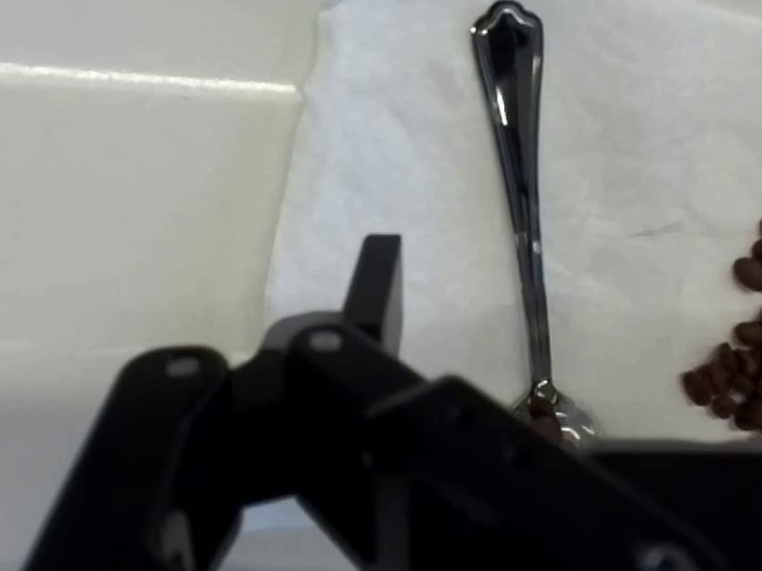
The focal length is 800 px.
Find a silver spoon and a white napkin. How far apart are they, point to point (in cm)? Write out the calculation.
Silver spoon: at (507, 31), depth: about 21.8 cm
White napkin: at (724, 118), depth: about 22.8 cm
Gap in the image plane: about 6.7 cm
Depth gap = 22.8 - 21.8 = 1.0 cm
Straight-line distance = sqrt(gap in the image plane^2 + depth gap^2) = sqrt(6.7^2 + 1.0^2) = 6.8 cm
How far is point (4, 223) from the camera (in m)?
0.226
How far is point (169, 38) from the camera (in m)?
0.216
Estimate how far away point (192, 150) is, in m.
0.224
